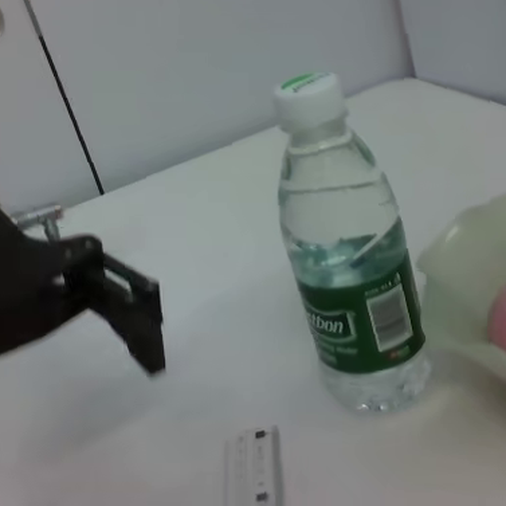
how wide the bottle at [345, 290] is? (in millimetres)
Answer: 58 mm
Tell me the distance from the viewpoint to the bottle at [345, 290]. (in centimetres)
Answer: 39.3 cm
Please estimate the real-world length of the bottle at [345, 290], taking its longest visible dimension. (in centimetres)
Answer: 17.9 cm
